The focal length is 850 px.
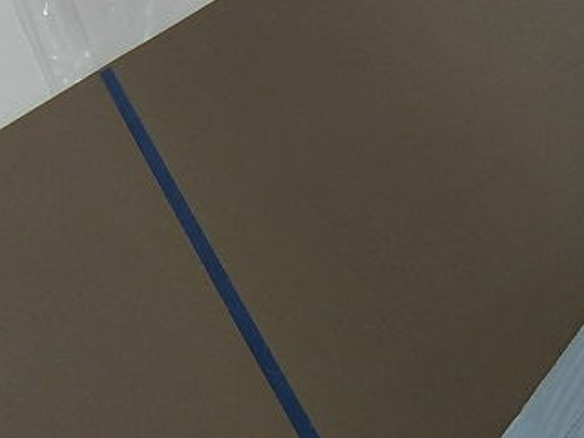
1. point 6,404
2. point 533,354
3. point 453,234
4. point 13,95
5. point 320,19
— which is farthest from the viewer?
point 13,95

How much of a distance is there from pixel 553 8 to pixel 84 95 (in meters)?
0.341

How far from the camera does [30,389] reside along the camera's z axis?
0.549 m

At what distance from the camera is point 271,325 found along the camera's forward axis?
52.2 centimetres

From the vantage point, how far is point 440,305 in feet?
1.632

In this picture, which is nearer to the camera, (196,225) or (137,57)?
(196,225)

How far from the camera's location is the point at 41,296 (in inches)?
22.68

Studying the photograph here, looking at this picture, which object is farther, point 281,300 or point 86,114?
point 86,114

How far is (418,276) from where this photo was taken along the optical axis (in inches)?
20.03

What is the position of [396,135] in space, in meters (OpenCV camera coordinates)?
(0.069, -0.055, 0.555)

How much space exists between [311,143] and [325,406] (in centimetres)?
17.7

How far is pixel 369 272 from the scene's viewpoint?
51.9 cm

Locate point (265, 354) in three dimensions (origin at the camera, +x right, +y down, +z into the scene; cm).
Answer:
(-1.5, 8.1, 51.5)

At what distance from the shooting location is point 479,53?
56.4 cm

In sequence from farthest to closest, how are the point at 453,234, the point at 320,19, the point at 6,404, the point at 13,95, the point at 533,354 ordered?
the point at 13,95, the point at 320,19, the point at 6,404, the point at 453,234, the point at 533,354

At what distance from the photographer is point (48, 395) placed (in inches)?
21.41

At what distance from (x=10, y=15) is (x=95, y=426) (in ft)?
1.566

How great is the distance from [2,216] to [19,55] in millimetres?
263

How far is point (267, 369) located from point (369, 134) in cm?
16.8

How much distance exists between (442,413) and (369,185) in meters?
0.154

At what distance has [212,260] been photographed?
0.553 m

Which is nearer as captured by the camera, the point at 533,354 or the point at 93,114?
the point at 533,354

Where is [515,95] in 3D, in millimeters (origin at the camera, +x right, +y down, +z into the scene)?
(146, -81, 543)
